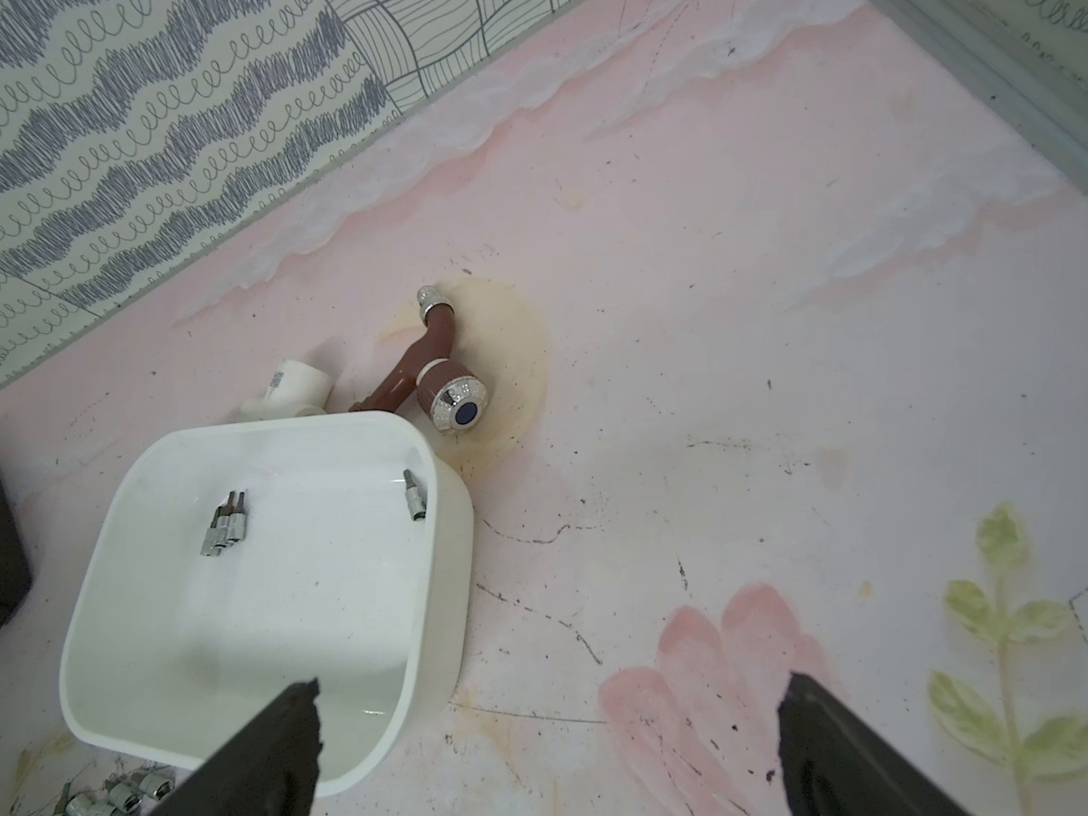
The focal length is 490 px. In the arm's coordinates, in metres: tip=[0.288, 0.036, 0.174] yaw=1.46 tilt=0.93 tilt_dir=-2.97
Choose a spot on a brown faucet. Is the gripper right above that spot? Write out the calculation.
Brown faucet: at (450, 392)
Spot straight below the gripper: (662, 677)
Error right in the picture ≈ -0.104 m
Error up in the picture ≈ 0.140 m
Picture right, in the arm's axes = (cos(yaw), sin(yaw)) = (cos(1.46), sin(1.46)) = (0.111, 0.994)
Picture up, in the arm's axes = (-sin(yaw), cos(yaw)) = (-0.994, 0.111)
Move = error right · picture right + error up · picture up = -0.104 · (0.111, 0.994) + 0.140 · (-0.994, 0.111) = (-0.151, -0.088) m
New position = tip + move = (0.288, 0.036) + (-0.151, -0.088) = (0.137, -0.052) m
Length of the move = √((-0.151)² + (-0.088)²) = 0.175 m
Lined up (within 0.02 m)? 0.175 ≥ 0.02, so no
